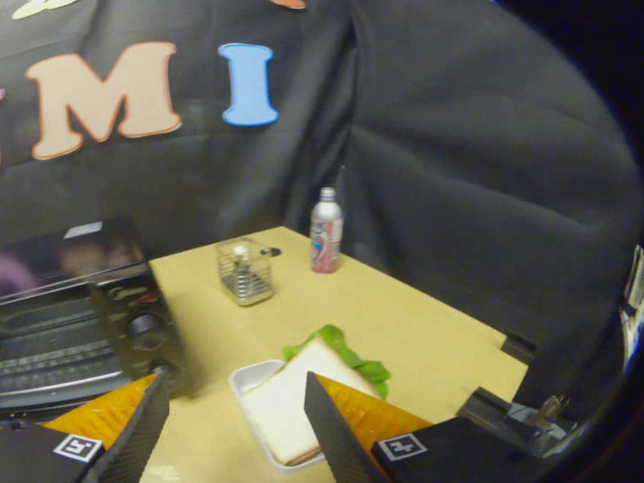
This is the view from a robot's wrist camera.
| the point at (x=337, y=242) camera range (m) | 0.57 |
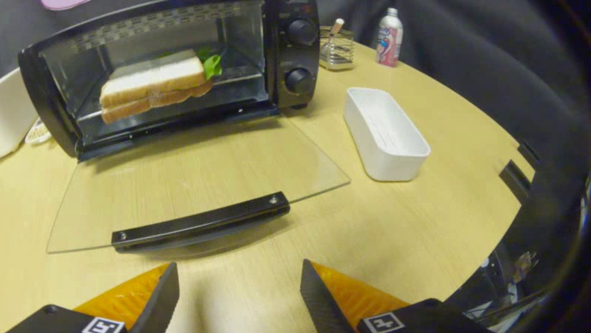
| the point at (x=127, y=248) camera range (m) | 0.14 |
